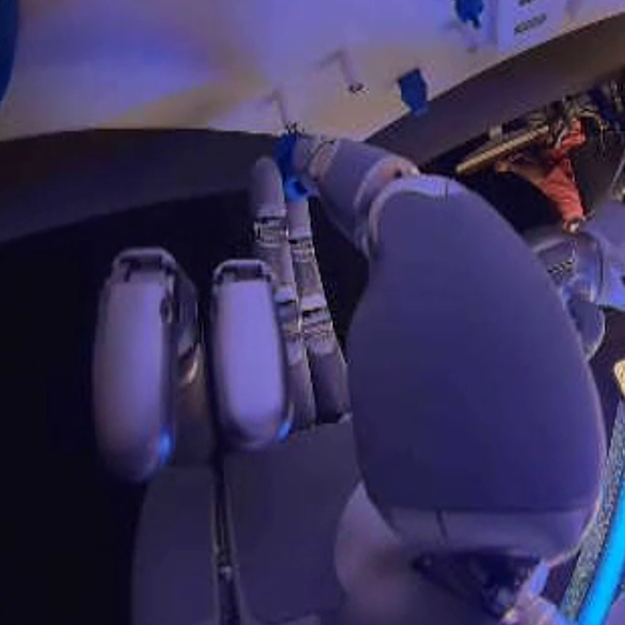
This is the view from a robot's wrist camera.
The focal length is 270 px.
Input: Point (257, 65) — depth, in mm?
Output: Approximately 105 millimetres.
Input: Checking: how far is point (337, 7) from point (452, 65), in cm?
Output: Approximately 13.1 centimetres.
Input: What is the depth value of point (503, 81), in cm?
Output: Approximately 20.3 centimetres.
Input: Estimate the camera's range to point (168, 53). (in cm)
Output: Approximately 7.7 centimetres.
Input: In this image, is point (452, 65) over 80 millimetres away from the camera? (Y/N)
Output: Y.
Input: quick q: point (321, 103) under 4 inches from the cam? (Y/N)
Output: N.
